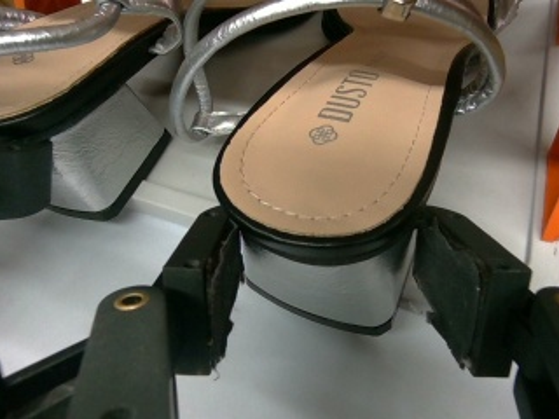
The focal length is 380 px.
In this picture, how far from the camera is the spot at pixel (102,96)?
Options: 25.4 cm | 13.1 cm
13.1 cm
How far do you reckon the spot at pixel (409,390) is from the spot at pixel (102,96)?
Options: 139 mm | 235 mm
139 mm
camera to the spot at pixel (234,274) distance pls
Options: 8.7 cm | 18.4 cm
8.7 cm
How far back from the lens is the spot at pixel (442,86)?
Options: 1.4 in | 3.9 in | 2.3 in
3.9 in
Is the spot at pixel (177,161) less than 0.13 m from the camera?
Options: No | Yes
No
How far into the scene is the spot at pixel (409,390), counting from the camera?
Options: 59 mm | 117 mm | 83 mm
117 mm
